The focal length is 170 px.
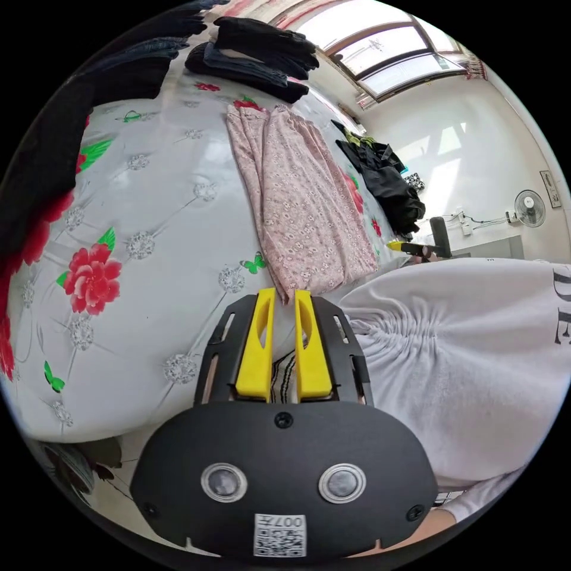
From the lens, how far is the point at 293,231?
0.951 feet

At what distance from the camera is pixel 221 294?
21.6cm

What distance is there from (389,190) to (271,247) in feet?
2.751

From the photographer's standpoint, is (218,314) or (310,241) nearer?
(218,314)

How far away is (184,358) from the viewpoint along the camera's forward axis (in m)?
0.170

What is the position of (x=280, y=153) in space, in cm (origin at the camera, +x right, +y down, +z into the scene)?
(-1.9, -31.8, 31.5)

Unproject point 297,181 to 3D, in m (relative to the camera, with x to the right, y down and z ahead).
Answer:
(0.020, -0.245, 0.330)

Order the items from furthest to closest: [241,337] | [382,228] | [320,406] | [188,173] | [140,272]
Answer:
[382,228] → [188,173] → [140,272] → [241,337] → [320,406]

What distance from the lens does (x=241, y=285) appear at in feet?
0.777

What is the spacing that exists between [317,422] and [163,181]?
0.329 m

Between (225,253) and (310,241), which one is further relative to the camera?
(310,241)

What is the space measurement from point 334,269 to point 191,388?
30.9 cm

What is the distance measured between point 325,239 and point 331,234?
0.029 metres

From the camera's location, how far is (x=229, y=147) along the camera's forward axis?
26.7 cm

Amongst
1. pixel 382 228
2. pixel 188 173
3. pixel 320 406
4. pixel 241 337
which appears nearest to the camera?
pixel 320 406

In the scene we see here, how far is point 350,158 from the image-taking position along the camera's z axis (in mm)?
646

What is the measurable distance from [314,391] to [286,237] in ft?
0.837

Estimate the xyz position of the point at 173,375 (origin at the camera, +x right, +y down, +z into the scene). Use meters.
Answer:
(-0.138, 0.103, 0.157)

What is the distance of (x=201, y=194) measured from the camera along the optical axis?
22.2 cm

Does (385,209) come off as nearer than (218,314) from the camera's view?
No

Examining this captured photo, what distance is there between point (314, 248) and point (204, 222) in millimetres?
197

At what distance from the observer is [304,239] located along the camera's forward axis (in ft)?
0.979

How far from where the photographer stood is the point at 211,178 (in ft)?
0.777
